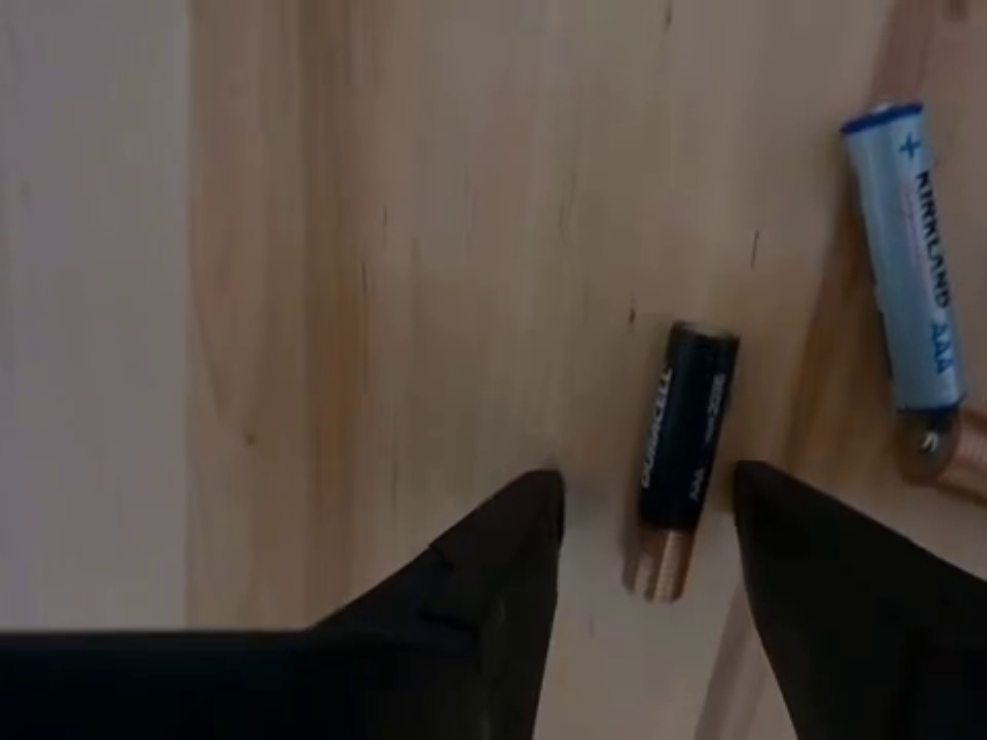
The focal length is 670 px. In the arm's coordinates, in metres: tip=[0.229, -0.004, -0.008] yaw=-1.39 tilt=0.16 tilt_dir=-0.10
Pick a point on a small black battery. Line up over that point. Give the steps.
Small black battery: pixel (683, 453)
Where the gripper would land: (642, 492)
Offset right in the image ~ 0.006 m
Offset up in the image ~ 0.009 m
Image right, in the arm's axes = (cos(yaw), sin(yaw)) = (cos(-1.39), sin(-1.39)) = (0.180, -0.984)
Image up, in the arm's axes = (-sin(yaw), cos(yaw)) = (0.984, 0.180)
Move = offset right * image right + offset up * image up = 0.006 * (0.180, -0.984) + 0.009 * (0.984, 0.180) = (0.010, -0.004) m
Target = tip + move = (0.229, -0.004) + (0.010, -0.004) = (0.239, -0.008) m
Distance to move = sqrt(0.010**2 + (-0.004)**2) = 0.011 m
Lined up before moving (within 0.02 m)? 0.011 < 0.02, so yes
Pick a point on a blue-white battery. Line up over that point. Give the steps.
Blue-white battery: pixel (914, 288)
Where the gripper would land: (642, 492)
Offset right in the image ~ 0.036 m
Offset up in the image ~ 0.033 m
Image right, in the arm's axes = (cos(yaw), sin(yaw)) = (cos(-1.39), sin(-1.39)) = (0.180, -0.984)
Image up, in the arm's axes = (-sin(yaw), cos(yaw)) = (0.984, 0.180)
Move = offset right * image right + offset up * image up = 0.036 * (0.180, -0.984) + 0.033 * (0.984, 0.180) = (0.039, -0.029) m
Target = tip + move = (0.229, -0.004) + (0.039, -0.029) = (0.268, -0.033) m
Distance to move = sqrt(0.039**2 + (-0.029)**2) = 0.049 m
Lined up before moving (within 0.02 m)? 0.049 >= 0.02, so no
